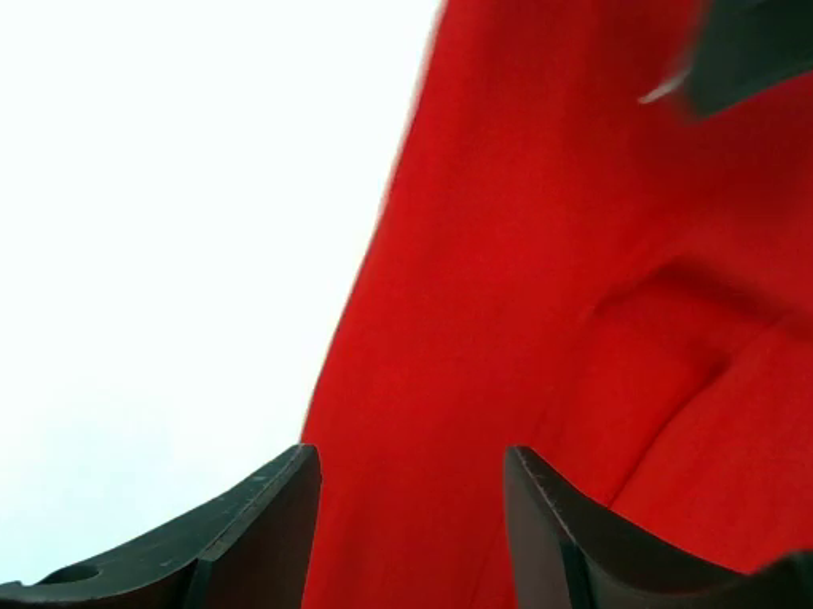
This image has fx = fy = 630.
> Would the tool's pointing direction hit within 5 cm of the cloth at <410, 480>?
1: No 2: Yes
1
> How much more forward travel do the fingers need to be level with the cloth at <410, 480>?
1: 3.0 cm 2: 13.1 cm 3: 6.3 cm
3
